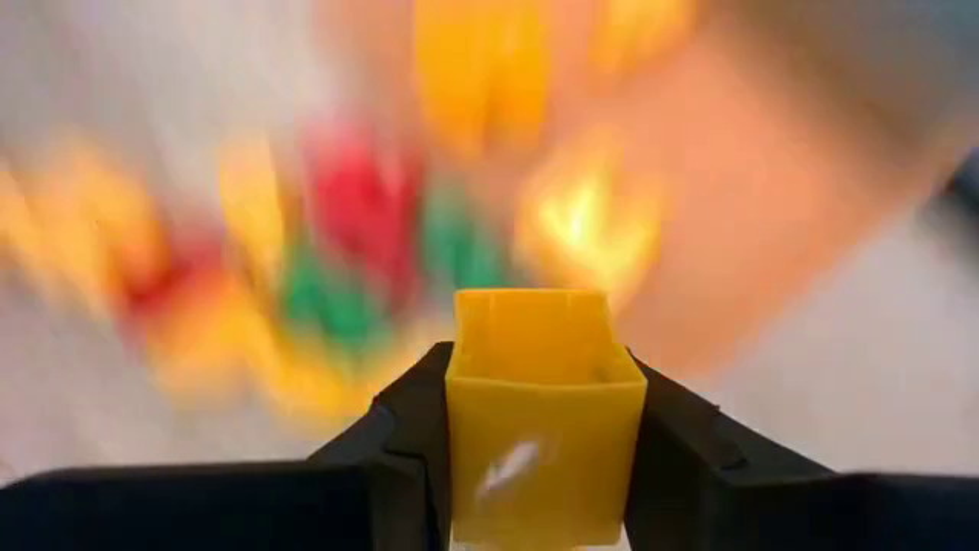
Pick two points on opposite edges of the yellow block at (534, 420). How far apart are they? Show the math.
True size ≈ 3.0 cm
Opposite edges: (448, 420), (640, 420)
Apparent size = 640 - 448 = 192 px
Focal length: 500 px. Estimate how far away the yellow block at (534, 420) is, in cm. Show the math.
Distance from the camera = focal length · true size / apparent size = 500 · 3.0 / 192 = 7.8 cm
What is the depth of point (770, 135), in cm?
28.0
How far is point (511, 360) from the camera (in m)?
0.097
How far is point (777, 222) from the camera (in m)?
0.277
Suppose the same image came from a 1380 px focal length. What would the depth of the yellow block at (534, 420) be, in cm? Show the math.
Distance from the camera = focal length · true size / apparent size = 1380 · 3.0 / 192 = 21.6 cm
